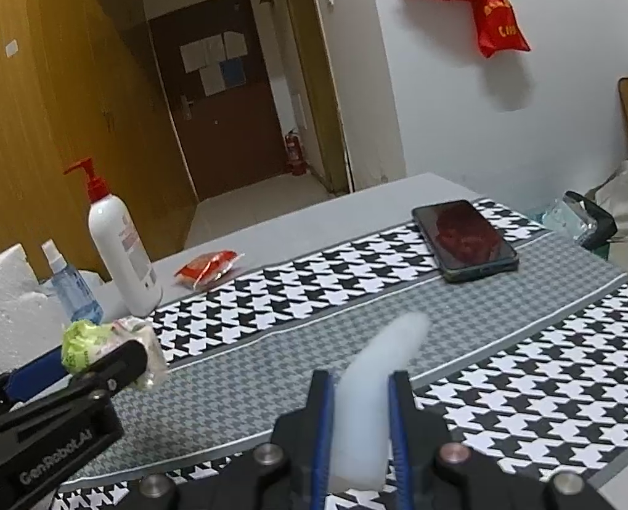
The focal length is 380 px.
Prompt: Next: the red snack packet at column 208, row 267 or the white foam strip at column 376, row 377, which is closer to the camera? Answer in a sentence.
Response: Pretty sure it's the white foam strip.

Prompt: Next: the phone at column 463, row 241 or the houndstooth cloth at column 543, row 358, which is closer to the camera? Answer in a sentence.
Response: Pretty sure it's the houndstooth cloth.

Prompt: Next: the small spray bottle at column 66, row 278 or pixel column 541, row 108, which is closer to the camera? Answer in a sentence.
Response: Pretty sure it's the small spray bottle at column 66, row 278.

